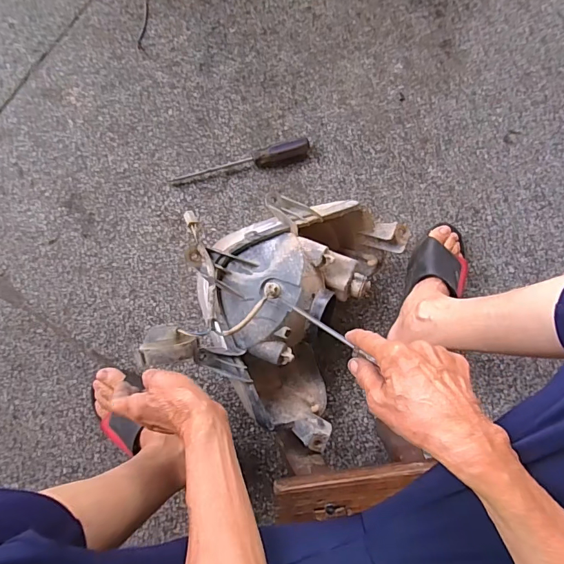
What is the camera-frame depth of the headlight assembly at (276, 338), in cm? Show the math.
Opposite edges: (355, 200), (263, 428)
True span across the view ≈ 34.0 cm
Span in pixels = sqrt((355 - 263)^2 + (428 - 200)^2) = 246 px
Focal length ≈ 420 px
Distance from the camera = focal length * true span / span in pixels = 420 * 34.0 / 246 = 58.0 cm
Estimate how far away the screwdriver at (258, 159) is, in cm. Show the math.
Opposite edges: (169, 182), (310, 147)
True span across the view ≈ 23.1 cm
Span in pixels = sqrt((310 - 169)^2 + (182 - 147)^2) = 145 px
Distance from the camera = focal length * true span / span in pixels = 420 * 23.1 / 145 = 66.9 cm
